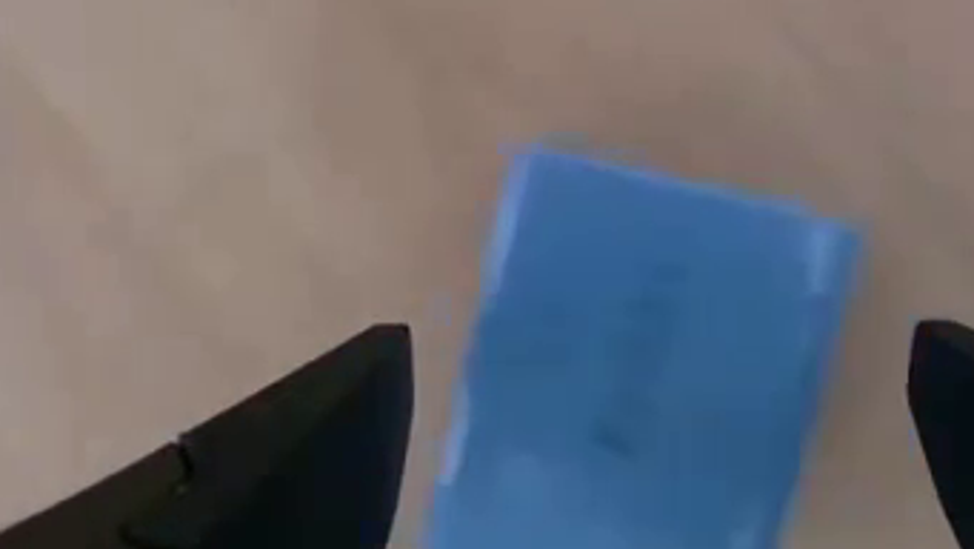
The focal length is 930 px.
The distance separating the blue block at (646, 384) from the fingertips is 0.4 cm.
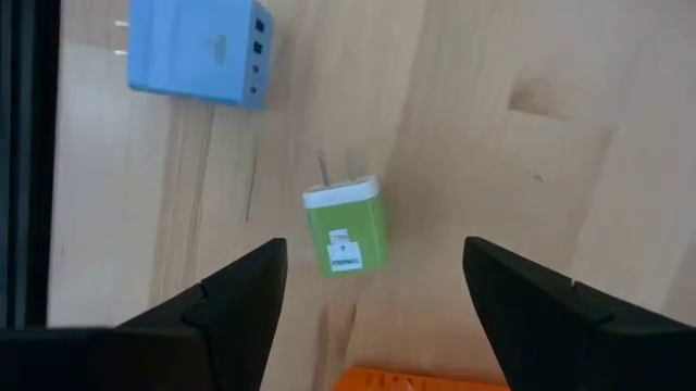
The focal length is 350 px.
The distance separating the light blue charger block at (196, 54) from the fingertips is 11.4 cm.
